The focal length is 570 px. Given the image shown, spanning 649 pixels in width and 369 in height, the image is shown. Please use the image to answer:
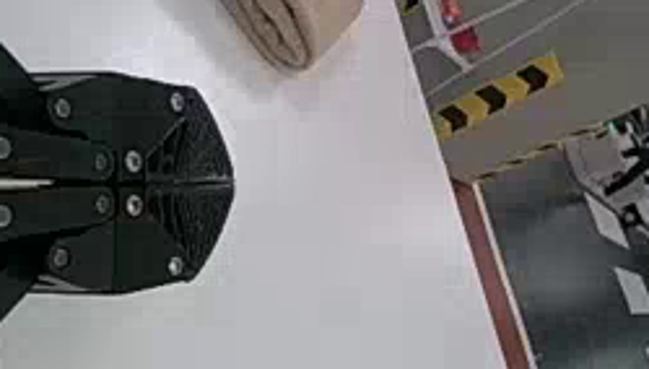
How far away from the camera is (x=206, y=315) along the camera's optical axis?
0.31 meters

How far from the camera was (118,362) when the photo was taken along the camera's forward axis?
0.882ft

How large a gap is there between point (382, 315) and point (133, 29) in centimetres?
26.3

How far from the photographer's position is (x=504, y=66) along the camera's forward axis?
226.0 centimetres

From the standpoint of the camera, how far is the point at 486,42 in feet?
7.64

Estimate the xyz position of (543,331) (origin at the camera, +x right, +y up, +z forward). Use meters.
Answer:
(1.352, -0.911, 3.313)

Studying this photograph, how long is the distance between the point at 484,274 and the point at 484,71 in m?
1.16

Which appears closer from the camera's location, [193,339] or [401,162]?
[193,339]

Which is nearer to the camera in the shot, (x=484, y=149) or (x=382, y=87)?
(x=382, y=87)

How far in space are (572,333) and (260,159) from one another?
12.848ft

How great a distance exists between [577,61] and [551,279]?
2.24 m

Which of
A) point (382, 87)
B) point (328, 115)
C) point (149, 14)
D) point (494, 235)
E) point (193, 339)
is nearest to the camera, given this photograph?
point (193, 339)

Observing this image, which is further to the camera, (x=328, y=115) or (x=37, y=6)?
(x=328, y=115)

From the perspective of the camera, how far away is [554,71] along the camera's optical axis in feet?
7.04

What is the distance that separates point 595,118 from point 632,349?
3.48 meters

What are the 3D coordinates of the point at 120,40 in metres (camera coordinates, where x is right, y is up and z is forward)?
(-0.117, 0.085, 0.354)

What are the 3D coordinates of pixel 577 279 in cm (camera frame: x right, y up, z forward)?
(213.0, -80.5, 447.7)

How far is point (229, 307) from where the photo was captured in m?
0.33

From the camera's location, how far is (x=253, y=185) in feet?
1.27

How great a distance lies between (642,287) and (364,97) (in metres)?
7.85

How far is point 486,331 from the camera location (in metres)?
0.57

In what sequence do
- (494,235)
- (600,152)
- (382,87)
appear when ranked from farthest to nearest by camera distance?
(600,152), (494,235), (382,87)

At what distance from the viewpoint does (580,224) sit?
541.9 centimetres
